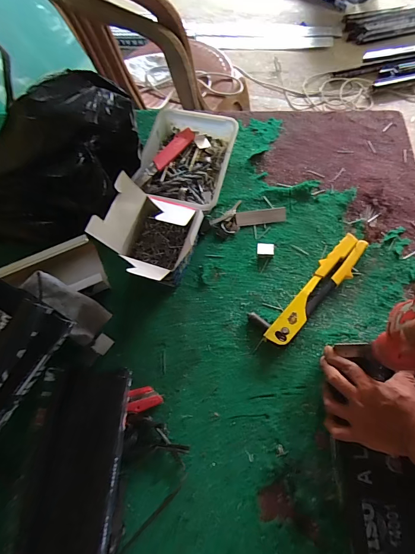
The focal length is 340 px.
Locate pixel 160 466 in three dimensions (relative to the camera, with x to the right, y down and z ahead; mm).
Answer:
(-69, 276, 503)

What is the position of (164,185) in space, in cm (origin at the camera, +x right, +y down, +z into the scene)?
(-8.3, -17.6, 65.6)

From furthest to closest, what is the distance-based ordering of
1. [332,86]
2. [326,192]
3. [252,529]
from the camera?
[332,86] > [326,192] > [252,529]

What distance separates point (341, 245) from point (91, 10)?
26.34 inches

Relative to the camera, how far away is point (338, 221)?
63.2 centimetres

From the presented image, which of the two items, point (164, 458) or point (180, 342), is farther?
point (180, 342)

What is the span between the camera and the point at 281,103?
1.650m

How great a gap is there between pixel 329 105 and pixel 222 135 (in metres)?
1.214

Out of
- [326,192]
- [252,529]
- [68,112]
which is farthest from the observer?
[326,192]

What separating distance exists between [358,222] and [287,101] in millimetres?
1297

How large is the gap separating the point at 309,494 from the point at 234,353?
22.1cm

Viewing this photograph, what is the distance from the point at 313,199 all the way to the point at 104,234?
1.297ft

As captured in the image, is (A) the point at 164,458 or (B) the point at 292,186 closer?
(A) the point at 164,458

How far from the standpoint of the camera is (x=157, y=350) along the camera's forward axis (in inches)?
22.38

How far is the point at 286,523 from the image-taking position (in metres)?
0.465

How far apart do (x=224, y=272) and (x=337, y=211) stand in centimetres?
24.8

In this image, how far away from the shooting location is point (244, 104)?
1.090 metres

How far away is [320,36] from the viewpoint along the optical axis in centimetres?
182.9

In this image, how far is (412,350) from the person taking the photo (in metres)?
0.332

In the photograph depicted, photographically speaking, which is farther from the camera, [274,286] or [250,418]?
[274,286]

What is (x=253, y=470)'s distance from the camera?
0.492 m

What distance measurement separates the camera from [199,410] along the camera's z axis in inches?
20.82

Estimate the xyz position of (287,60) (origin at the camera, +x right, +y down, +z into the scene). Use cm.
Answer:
(41.9, -113.9, 175.9)
